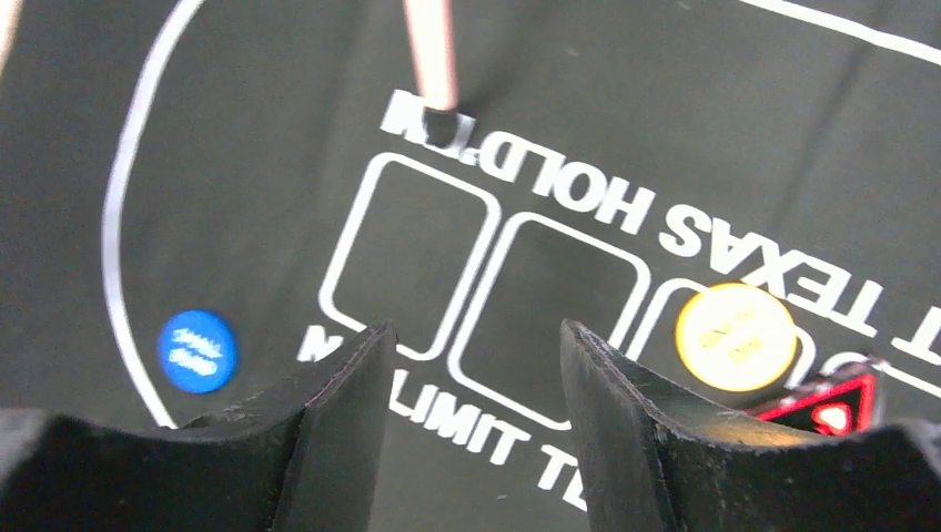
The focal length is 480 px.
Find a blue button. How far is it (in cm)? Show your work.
Position in the image: (198, 349)
Endpoints: (187, 310), (207, 391)
Apparent span = sqrt((207 - 187)^2 + (391 - 310)^2) = 83 px
True span ≈ 4.9 cm
Depth = focal length * true span / apparent span = 480 * 4.9 / 83 = 28.3 cm
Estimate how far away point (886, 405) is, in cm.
20.9
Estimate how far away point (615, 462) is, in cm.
9.1
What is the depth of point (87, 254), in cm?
29.6
